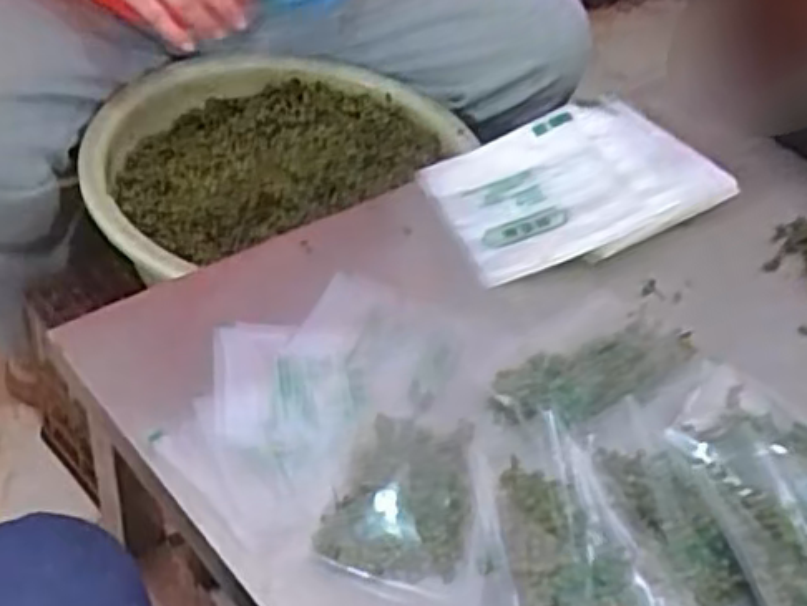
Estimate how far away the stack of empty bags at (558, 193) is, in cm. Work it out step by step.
Edges: (481, 282), (726, 171)
Actual size ≈ 21.2 cm
Size in the image = √((726 - 481)² + (282 - 171)²) = 269 px
Focal length ≈ 980 px
Depth = focal length × actual size / size in the image = 980 × 21.2 / 269 = 77.2 cm
